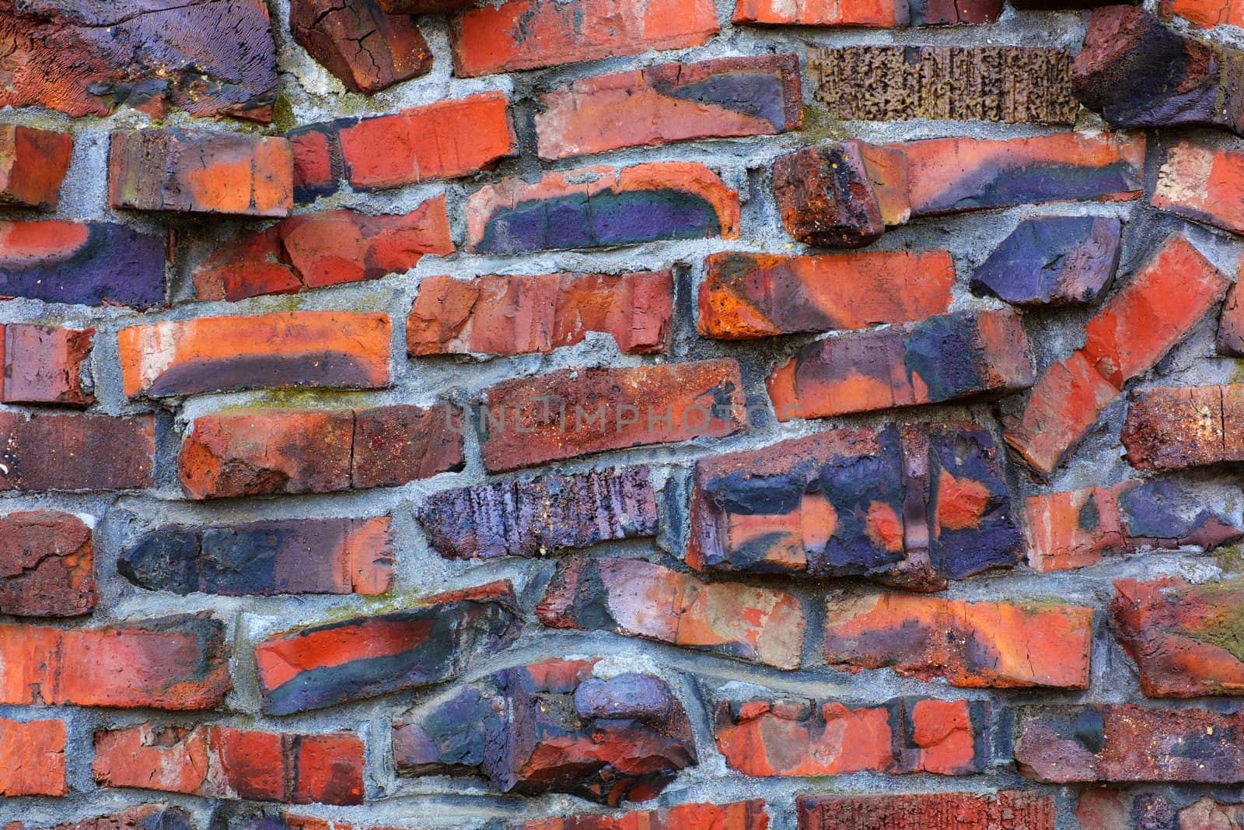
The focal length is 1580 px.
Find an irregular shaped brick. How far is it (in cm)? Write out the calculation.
Pixel: (858, 506)
Opposite edges: (692, 512), (1008, 502)
Size in pixels = √((1008 - 692)² + (512 - 502)²) = 316 px
Actual size ≈ 23.8 cm
Depth = focal length · actual size / size in pixels = 1580 · 23.8 / 316 = 119.0 cm
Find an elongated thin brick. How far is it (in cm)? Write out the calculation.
Pixel: (540, 313)
Opposite edges: (408, 319), (672, 306)
Size in pixels = √((672 - 408)² + (319 - 306)²) = 264 px
Actual size ≈ 20.4 cm
Depth = focal length · actual size / size in pixels = 1580 · 20.4 / 264 = 122.1 cm
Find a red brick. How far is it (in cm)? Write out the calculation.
Pixel: (676, 610)
Opposite edges: (549, 587), (802, 632)
Size in pixels = √((802 - 549)² + (632 - 587)²) = 257 px
Actual size ≈ 19.7 cm
Depth = focal length · actual size / size in pixels = 1580 · 19.7 / 257 = 121.1 cm
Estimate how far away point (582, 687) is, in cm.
118.9
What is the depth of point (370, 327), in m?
1.238
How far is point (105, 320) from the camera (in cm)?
124.8
